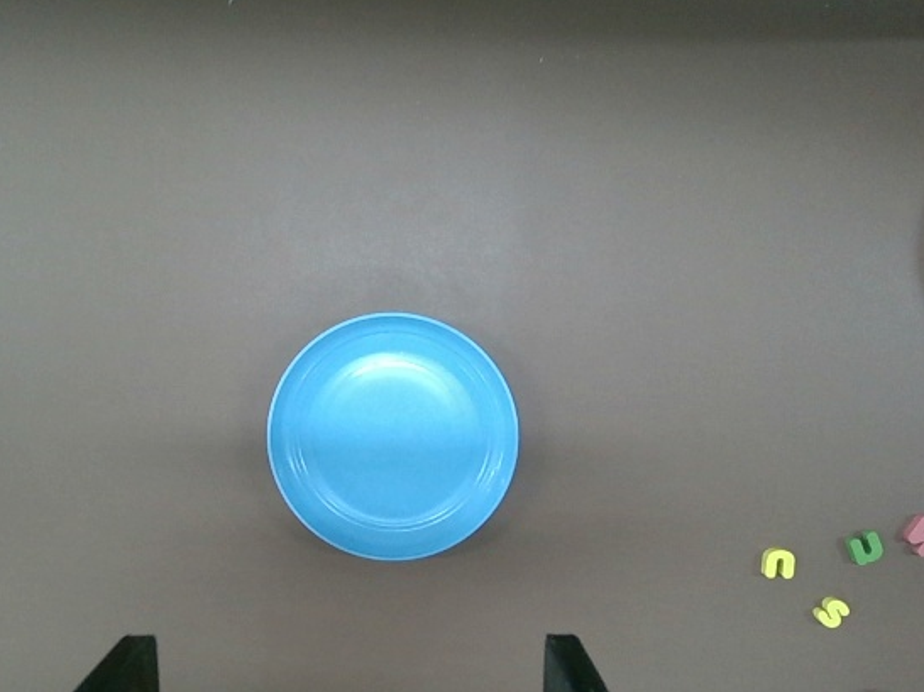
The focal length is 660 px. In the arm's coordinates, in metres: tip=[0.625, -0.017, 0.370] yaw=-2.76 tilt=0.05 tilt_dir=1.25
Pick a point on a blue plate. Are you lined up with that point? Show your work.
Blue plate: at (391, 415)
Where the gripper would land: (397, 420)
Gap right in the image ≈ -0.004 m
Gap up in the image ≈ 0.005 m
Image right, in the arm's axes = (cos(yaw), sin(yaw)) = (cos(-2.76), sin(-2.76)) = (-0.928, -0.372)
Image up, in the arm's axes = (-sin(yaw), cos(yaw)) = (0.372, -0.928)
Move = gap right × image right + gap up × image up = -0.004 × (-0.928, -0.372) + 0.005 × (0.372, -0.928) = (0.006, -0.003) m
Goal = tip + move = (0.625, -0.017) + (0.006, -0.003) = (0.631, -0.020) m
Length of the move = √(0.006² + (-0.003)²) = 0.007 m
Lined up (within 0.02 m)? 0.007 < 0.02, so yes
